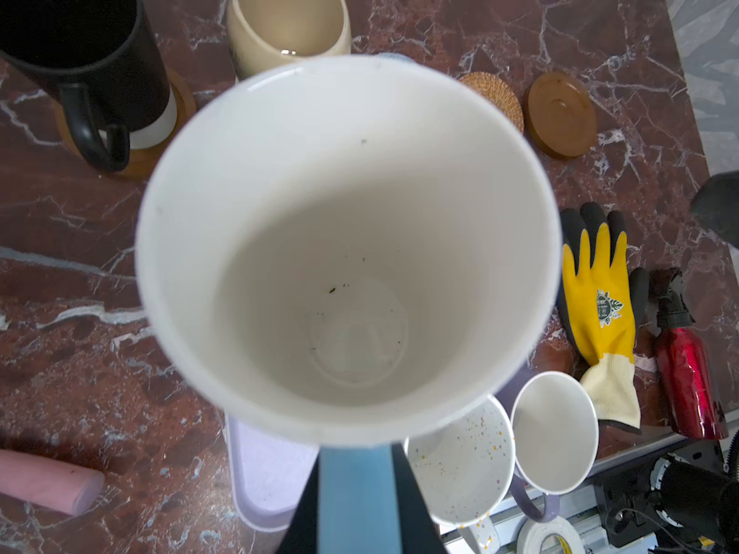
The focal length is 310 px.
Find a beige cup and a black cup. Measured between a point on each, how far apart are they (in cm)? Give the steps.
Beige cup: pixel (307, 20), depth ≈ 28.0 cm
Black cup: pixel (83, 47), depth ≈ 24.4 cm
Offset across the image ≈ 17.6 cm
Depth offset = 28.0 - 24.4 = 3.6 cm
Straight-line distance = sqrt(offset across the image^2 + depth offset^2) = sqrt(17.6^2 + 3.6^2) = 18.0 cm
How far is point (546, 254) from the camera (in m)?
0.06
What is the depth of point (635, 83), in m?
0.47
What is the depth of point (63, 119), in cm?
26.3
